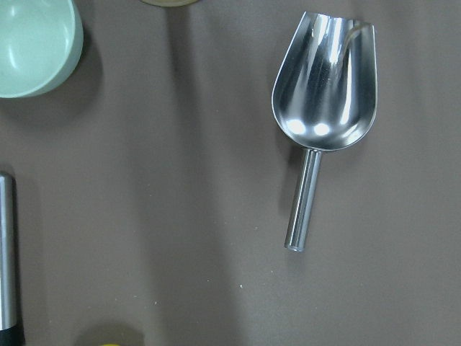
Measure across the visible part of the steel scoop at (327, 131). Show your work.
Physical size ≈ 7.7 cm
Edge pixels: (282, 131), (368, 131)
Size in the image = 368 - 282 = 86 px
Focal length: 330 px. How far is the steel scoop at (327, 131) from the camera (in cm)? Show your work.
Depth = focal length · physical size / size in the image = 330 · 7.7 / 86 = 29.5 cm
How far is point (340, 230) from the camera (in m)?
0.350
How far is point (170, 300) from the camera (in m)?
0.367
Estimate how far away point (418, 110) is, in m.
0.340
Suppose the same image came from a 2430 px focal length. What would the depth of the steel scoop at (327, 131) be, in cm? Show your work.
Depth = focal length · physical size / size in the image = 2430 · 7.7 / 86 = 217.6 cm
